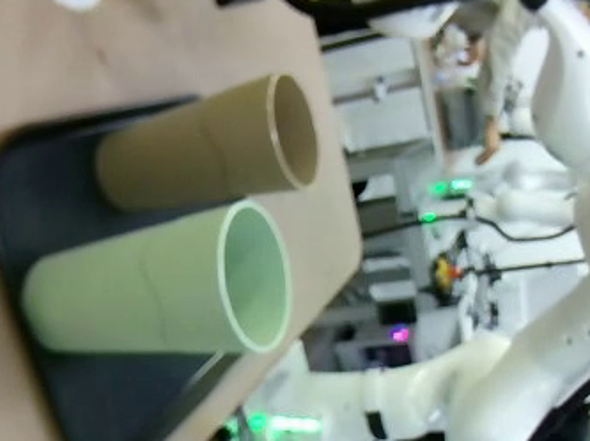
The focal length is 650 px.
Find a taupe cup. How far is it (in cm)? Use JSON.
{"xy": [236, 142], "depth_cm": 41.6}
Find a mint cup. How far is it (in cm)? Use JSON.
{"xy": [194, 284], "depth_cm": 33.1}
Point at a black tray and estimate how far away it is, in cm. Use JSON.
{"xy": [114, 402], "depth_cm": 47.5}
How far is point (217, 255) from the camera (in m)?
0.326
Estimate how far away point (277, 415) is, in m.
1.001
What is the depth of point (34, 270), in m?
0.405
